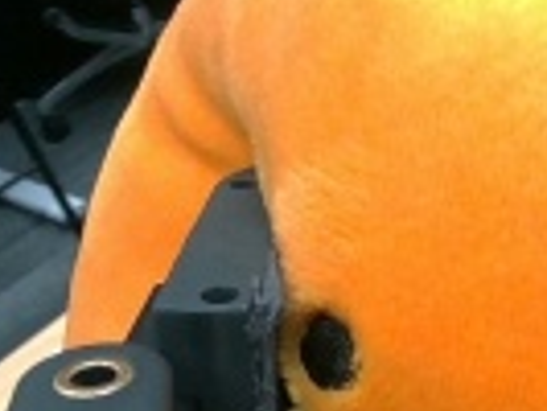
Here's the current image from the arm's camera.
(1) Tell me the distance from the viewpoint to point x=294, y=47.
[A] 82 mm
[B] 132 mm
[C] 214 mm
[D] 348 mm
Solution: [A] 82 mm
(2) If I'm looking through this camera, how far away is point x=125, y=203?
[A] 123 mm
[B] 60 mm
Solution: [A] 123 mm
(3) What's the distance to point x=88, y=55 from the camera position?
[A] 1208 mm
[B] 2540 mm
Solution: [B] 2540 mm
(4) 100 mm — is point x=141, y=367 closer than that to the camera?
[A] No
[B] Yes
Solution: [B] Yes
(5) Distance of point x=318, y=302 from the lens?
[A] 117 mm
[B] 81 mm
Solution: [B] 81 mm
